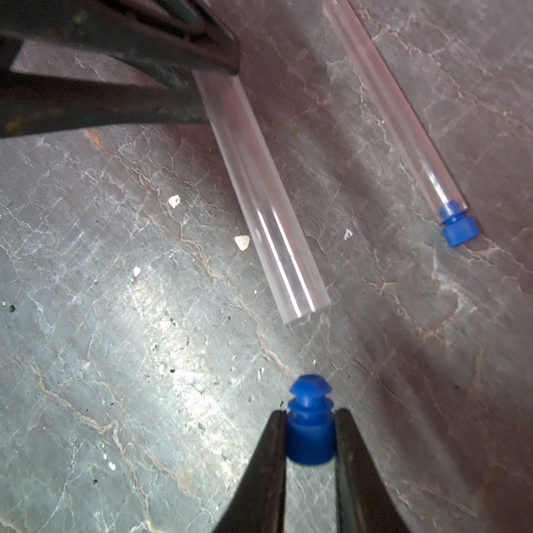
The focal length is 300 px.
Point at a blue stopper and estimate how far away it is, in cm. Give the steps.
Pixel: (309, 447)
Edge pixels: (287, 420), (334, 420)
Size in the image = 334 - 287 = 47 px
Real size ~ 1.4 cm
Depth = focal length * real size / size in the image = 300 * 1.4 / 47 = 8.9 cm
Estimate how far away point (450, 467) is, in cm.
14.6
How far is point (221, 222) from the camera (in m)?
0.177
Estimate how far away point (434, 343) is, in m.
0.156
